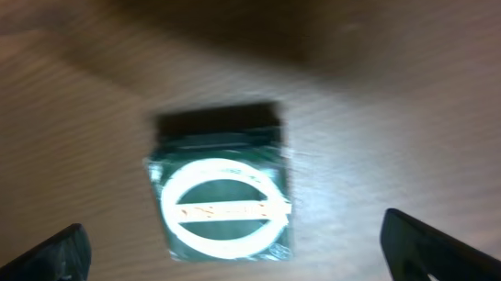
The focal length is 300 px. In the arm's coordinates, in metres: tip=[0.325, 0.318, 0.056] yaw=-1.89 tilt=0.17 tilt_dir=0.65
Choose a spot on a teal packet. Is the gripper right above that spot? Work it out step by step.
Teal packet: pixel (216, 170)
Going straight down, the gripper lands at: (240, 184)
Offset right in the image ≈ -0.010 m
Offset up in the image ≈ 0.006 m
Image right, in the arm's axes = (cos(yaw), sin(yaw)) = (cos(-1.89), sin(-1.89)) = (-0.314, -0.949)
Image up, in the arm's axes = (-sin(yaw), cos(yaw)) = (0.949, -0.314)
Move = offset right × image right + offset up × image up = -0.010 × (-0.314, -0.949) + 0.006 × (0.949, -0.314) = (0.009, 0.008) m
New position = tip + move = (0.325, 0.318) + (0.009, 0.008) = (0.334, 0.326) m
Distance to move = √(0.009² + 0.008²) = 0.012 m
Lined up (within 0.02 m)? 0.012 < 0.02, so yes
